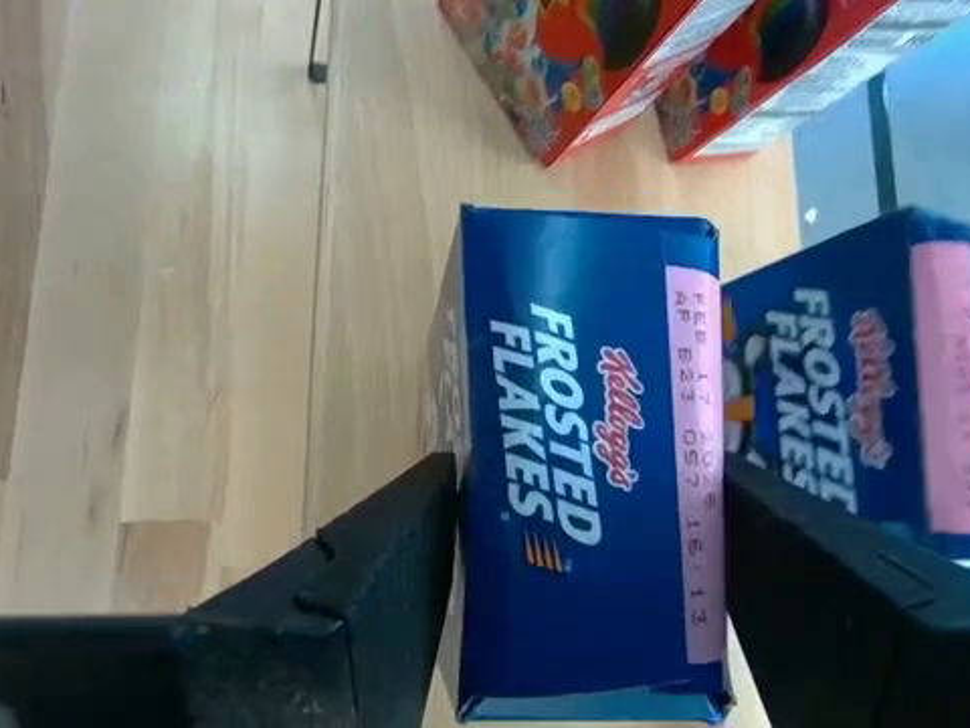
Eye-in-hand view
[INFO] depth at the orange box at (578, 59) (inches): 7.6
[INFO] wrist cam up-down from the tool axis to the orange box at (578, 59) (inches; count up as positive): 2.8
